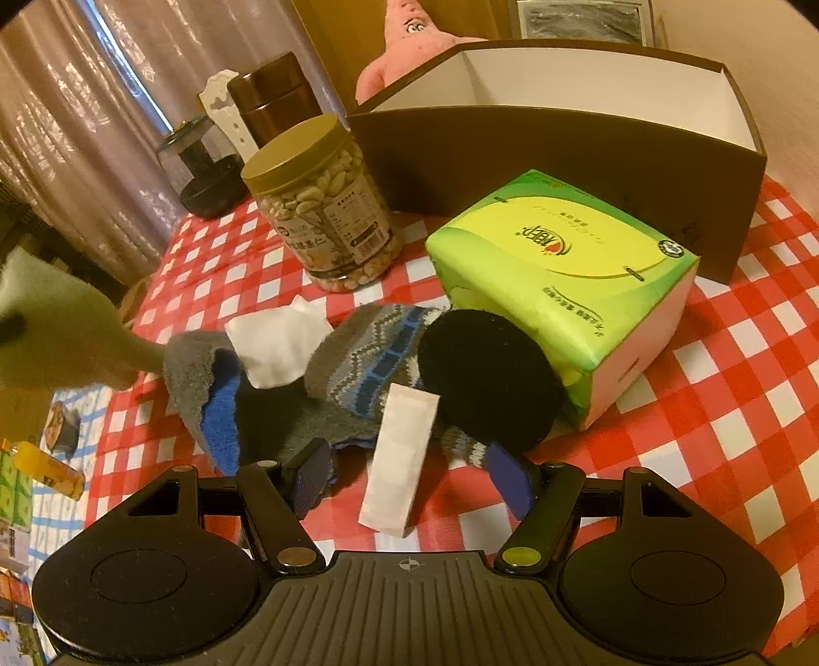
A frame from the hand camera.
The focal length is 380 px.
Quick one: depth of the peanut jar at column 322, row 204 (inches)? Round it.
Around 11 inches.
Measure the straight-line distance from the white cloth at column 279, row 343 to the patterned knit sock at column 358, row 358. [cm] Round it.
Estimated: 6 centimeters.
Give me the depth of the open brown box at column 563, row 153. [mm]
223 millimeters or so.
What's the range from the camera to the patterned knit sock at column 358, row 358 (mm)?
The camera is 244 millimeters from the patterned knit sock at column 358, row 358.
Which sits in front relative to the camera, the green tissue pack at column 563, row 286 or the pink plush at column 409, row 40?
It's the green tissue pack.
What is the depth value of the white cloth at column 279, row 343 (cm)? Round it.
The camera is 26 centimeters from the white cloth at column 279, row 343.
